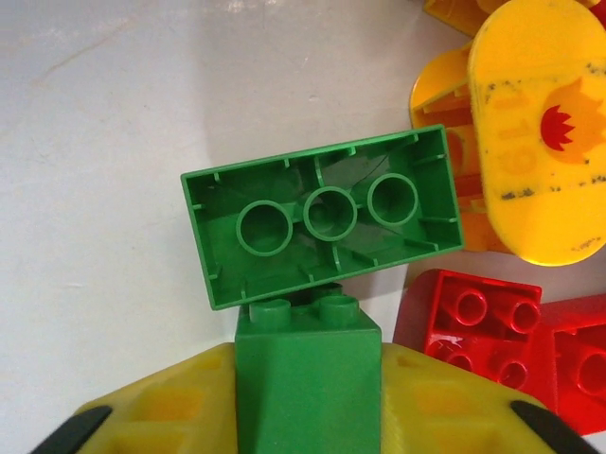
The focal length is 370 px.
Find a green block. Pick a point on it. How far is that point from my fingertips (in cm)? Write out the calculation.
Where the fingertips would meet: pixel (309, 364), depth ≈ 9.4 cm
Green block: pixel (285, 224), depth ≈ 8.9 cm
Ahead = object depth - fingertip depth = 8.9 - 9.4 = -0.5 cm
Right of the fingertips ≈ -0.6 cm
Down from the fingertips ≈ -3.5 cm
Straight-line distance = √(ahead² + right² + down²) = √((-0.5)² + (-0.6)² + (-3.5)²) = 3.6 cm
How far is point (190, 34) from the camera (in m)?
0.102
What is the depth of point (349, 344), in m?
0.075
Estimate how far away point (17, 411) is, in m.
0.099
